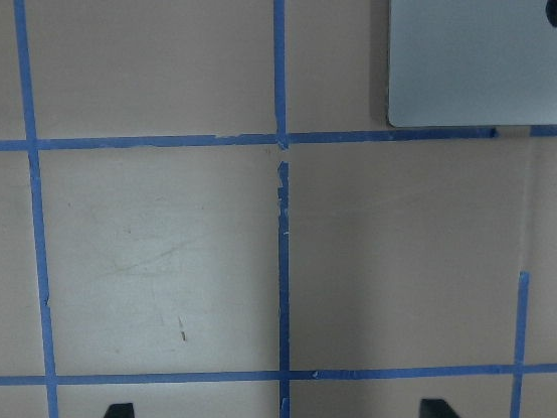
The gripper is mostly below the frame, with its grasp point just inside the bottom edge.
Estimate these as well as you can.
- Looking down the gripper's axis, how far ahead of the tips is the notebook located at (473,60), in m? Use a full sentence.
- Along where the gripper points, the separation between its tips and the notebook located at (473,60) is 0.293 metres.
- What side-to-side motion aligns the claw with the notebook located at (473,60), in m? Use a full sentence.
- Compared with the fingertips, the notebook located at (473,60) sits off to the side by 0.202 metres right.
